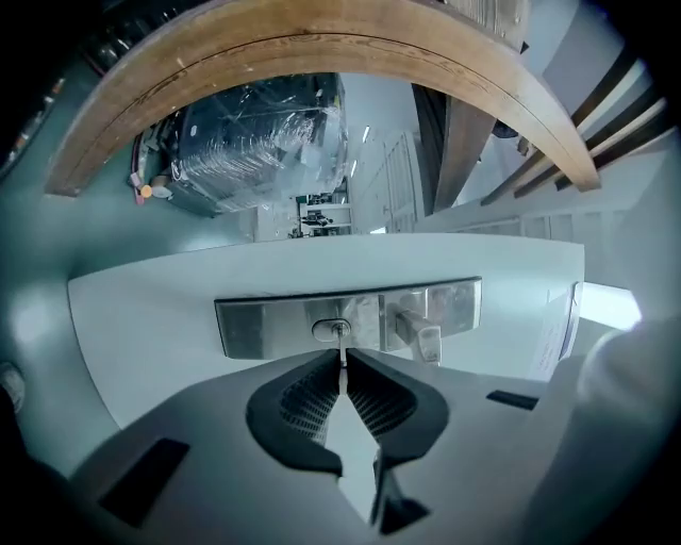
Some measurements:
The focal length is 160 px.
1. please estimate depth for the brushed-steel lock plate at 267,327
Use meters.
About 0.157 meters.
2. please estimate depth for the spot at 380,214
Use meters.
About 3.512 meters.
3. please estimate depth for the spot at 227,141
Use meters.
About 0.476 meters.
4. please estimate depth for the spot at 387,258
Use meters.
About 0.173 meters.
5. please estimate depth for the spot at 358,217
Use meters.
About 5.001 meters.
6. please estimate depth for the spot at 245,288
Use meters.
About 0.158 meters.
